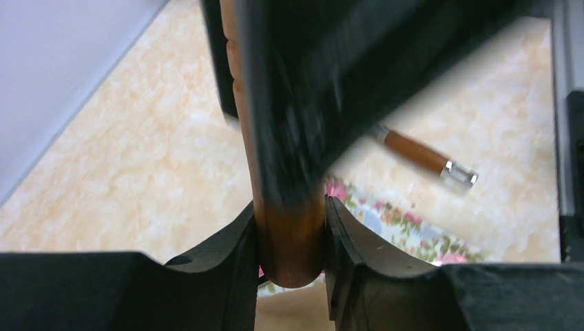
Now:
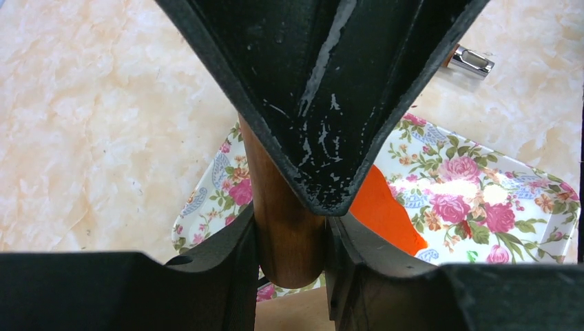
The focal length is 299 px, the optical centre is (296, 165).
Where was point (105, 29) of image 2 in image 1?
[165, 122]
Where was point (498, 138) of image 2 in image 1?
[485, 239]
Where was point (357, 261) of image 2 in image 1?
on the gripper
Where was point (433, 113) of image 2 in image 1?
[429, 213]
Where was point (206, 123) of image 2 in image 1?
[237, 206]
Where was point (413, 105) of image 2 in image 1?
[412, 204]
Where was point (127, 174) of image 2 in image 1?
[166, 245]
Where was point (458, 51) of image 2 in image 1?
[449, 162]
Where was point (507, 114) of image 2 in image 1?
[493, 218]
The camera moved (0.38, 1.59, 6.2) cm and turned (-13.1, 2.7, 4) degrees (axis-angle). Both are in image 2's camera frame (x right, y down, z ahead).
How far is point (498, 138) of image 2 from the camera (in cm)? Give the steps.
Match in image 1: (485, 239)
Lens distortion: small
Without the rotation = (485, 239) rotated by (13.1, -2.7, -4) degrees = (464, 156)
Disparity in x = 464 - 498 = -34 px
Pixels from centre = 464 - 296 = 168 px
Depth = (focal length * move right - pixels from centre * move ahead) / disparity = (299 * 0.38 - 168 * 6.2) / (-34) = (113.62 - 1041.6) / (-34) = -927.98 / (-34) = 27.3 cm
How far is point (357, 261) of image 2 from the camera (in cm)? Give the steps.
Match in image 1: it moves with the camera, so can't triangulate
Estimated depth: about 7.9 cm
